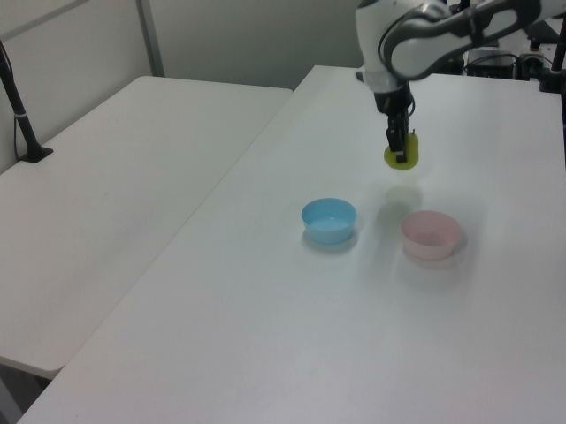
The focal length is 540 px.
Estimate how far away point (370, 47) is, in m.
1.042
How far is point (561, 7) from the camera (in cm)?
85.3
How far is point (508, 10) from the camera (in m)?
0.850
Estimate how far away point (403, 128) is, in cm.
115.2
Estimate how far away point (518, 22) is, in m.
0.857
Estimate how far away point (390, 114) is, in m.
1.127
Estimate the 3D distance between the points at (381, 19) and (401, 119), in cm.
22.7
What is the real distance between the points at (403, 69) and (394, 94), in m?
0.152
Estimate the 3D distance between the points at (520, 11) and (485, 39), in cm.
6.4
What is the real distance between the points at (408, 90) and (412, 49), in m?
0.191
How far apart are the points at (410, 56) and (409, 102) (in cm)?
20.1
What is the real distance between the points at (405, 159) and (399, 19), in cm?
30.7
